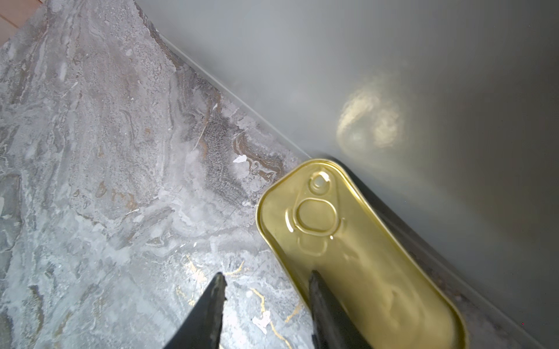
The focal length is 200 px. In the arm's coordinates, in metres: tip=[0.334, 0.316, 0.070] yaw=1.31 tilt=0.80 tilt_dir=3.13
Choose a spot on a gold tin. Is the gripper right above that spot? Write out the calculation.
Gold tin: at (323, 230)
Going straight down, the gripper lands at: (281, 265)
Gap right in the picture: about 0.030 m
Gap up in the picture: about 0.023 m
Picture right, in the arm's axes = (cos(yaw), sin(yaw)) = (cos(1.31), sin(1.31)) = (0.258, 0.966)
Picture up, in the arm's axes = (-sin(yaw), cos(yaw)) = (-0.966, 0.258)
Move = gap right * picture right + gap up * picture up = 0.030 * (0.258, 0.966) + 0.023 * (-0.966, 0.258) = (-0.014, 0.035) m
Target = tip + move = (0.334, 0.316) + (-0.014, 0.035) = (0.320, 0.351) m
Distance to move = sqrt((-0.014)^2 + 0.035^2) = 0.038 m
Lined up (within 0.02 m)? 0.038 >= 0.02, so no
